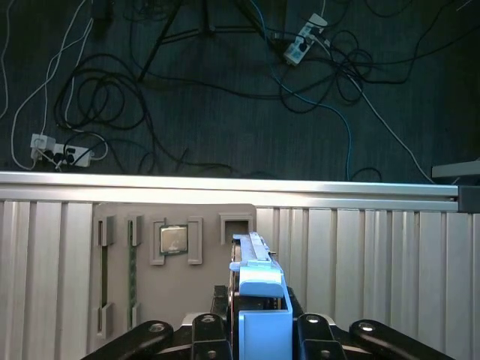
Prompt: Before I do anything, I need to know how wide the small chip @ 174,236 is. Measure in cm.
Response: 3.3 cm

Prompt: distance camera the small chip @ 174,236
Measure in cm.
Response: 37.1 cm

